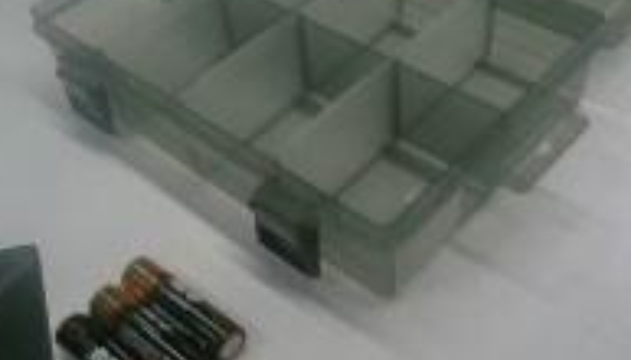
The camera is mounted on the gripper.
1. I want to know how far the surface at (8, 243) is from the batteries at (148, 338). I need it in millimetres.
88 mm.
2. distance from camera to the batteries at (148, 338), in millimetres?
226 mm.
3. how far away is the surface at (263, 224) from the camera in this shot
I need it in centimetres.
24.0 cm.
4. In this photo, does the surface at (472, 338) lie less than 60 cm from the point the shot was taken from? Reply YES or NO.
YES.
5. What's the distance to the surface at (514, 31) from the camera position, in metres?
0.299 m.
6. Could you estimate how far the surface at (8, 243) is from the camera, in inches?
10.9 in.
